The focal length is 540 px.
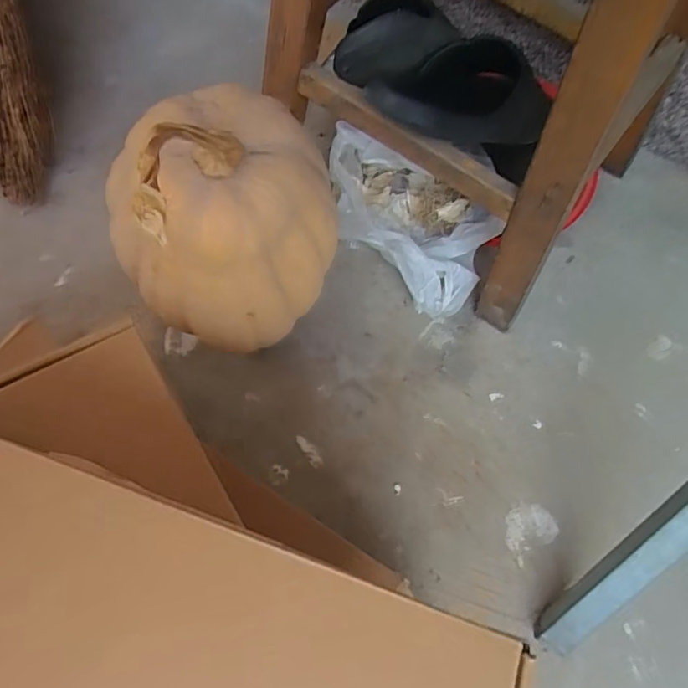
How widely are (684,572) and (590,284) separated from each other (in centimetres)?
28.6

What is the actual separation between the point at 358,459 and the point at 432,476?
0.229 ft

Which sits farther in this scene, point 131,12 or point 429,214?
point 131,12

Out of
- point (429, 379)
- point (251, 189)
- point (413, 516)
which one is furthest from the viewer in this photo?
point (429, 379)

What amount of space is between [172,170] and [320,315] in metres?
0.24

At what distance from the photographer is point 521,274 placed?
475 mm

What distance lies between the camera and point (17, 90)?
547 millimetres

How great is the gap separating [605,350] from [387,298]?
0.751ft

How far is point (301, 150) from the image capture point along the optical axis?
37.2cm

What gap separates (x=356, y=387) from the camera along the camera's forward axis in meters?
0.53

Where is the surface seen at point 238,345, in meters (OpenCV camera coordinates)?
(-0.090, 0.001, 0.462)

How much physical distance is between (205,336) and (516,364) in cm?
30.5

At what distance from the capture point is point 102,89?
64.2 centimetres

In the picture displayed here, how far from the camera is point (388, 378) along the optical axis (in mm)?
532

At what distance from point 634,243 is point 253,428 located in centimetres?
45.7

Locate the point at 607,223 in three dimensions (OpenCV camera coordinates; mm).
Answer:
(293, -135, 602)

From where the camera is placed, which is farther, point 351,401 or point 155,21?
point 155,21

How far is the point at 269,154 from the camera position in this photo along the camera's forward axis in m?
0.35

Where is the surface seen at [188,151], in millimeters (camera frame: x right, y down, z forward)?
(-97, -120, 338)

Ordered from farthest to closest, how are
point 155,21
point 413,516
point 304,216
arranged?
1. point 155,21
2. point 413,516
3. point 304,216

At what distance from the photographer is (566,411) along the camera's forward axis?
1.722 feet

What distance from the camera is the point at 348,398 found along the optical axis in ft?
1.71
